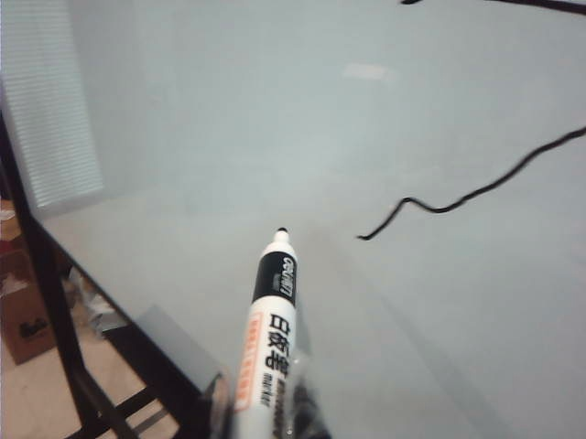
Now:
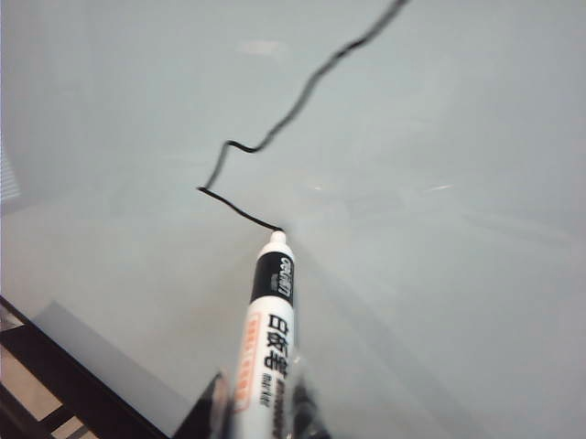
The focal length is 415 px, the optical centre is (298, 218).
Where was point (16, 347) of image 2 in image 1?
[122, 345]
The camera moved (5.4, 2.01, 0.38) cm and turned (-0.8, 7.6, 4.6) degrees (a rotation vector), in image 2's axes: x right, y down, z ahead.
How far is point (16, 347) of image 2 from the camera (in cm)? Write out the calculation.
Match in image 1: (122, 345)
Lens distortion: small
Corrected for the turn = (122, 345) rotated by (0.8, -7.6, -4.6) degrees = (65, 364)
Shift in x = 65 - 16 = 49 px
Pixels from centre = 65 - 298 = -233 px
Depth = (focal length · move right - pixels from centre · move ahead) / shift = (415 · 5.4 - (-233) · 0.38) / 49 = (2241 - (-88.54)) / 49 = 2329.54 / 49 = 47.5 cm
